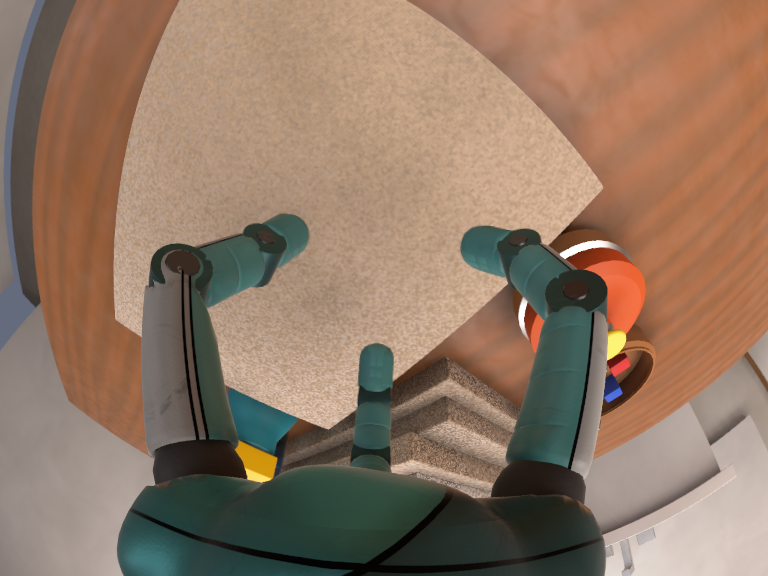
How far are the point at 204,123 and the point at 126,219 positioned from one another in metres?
0.110

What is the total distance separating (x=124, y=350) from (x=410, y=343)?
0.429 meters

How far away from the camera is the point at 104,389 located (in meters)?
0.443

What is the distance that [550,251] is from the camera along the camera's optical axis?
0.090 m

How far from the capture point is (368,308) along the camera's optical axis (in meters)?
0.219

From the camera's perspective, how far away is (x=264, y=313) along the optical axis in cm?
22.6

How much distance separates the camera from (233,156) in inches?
6.06

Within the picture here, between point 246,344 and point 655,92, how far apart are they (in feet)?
1.324

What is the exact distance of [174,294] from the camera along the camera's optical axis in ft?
0.203

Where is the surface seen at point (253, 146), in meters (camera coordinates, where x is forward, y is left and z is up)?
(0.151, 0.074, 0.080)

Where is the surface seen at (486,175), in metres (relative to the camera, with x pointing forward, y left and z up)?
(0.158, -0.057, 0.063)

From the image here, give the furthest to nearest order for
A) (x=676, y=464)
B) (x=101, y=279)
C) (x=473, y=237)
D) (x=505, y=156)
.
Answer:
(x=676, y=464) → (x=101, y=279) → (x=505, y=156) → (x=473, y=237)

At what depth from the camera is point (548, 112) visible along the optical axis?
165mm

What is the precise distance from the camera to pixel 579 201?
162mm

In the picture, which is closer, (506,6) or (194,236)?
(506,6)

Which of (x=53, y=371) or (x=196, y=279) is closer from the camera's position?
(x=196, y=279)

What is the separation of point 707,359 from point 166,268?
0.722 metres

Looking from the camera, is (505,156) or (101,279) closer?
(505,156)

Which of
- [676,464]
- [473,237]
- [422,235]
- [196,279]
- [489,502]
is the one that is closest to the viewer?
[489,502]

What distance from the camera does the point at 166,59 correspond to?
0.370 feet

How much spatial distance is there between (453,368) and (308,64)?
284 millimetres

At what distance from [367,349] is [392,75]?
143mm

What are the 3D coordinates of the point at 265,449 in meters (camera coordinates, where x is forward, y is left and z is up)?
(0.303, 0.136, -0.186)
